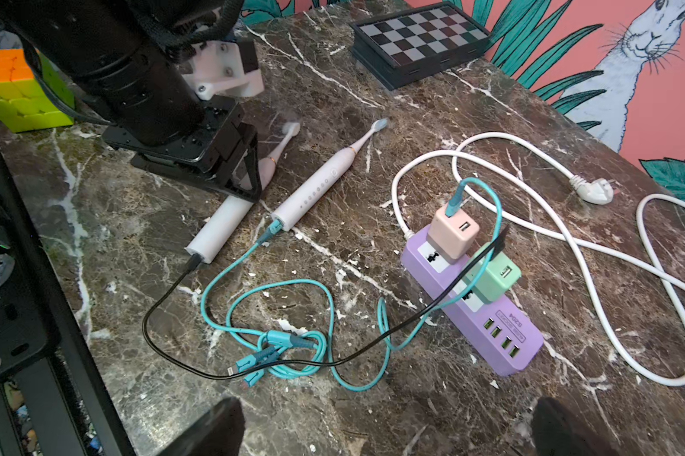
<question>Would the green charger at (x=495, y=277) remain out ahead of the end effector after it moves 20 cm forward?</question>
<answer>No</answer>
<question>How big is the sideways gap from the hand to the green charger at (x=495, y=277), and which way?</question>
<answer>Right 9.4 cm</answer>
<question>Along the approach direction, how far must the gripper still advance to reach the pink charger at (x=453, y=233)?</question>
<answer>18.2 cm</answer>
<question>Is the pink charger at (x=453, y=233) positioned to the left or right of the gripper in this frame?</question>
<answer>Right</answer>
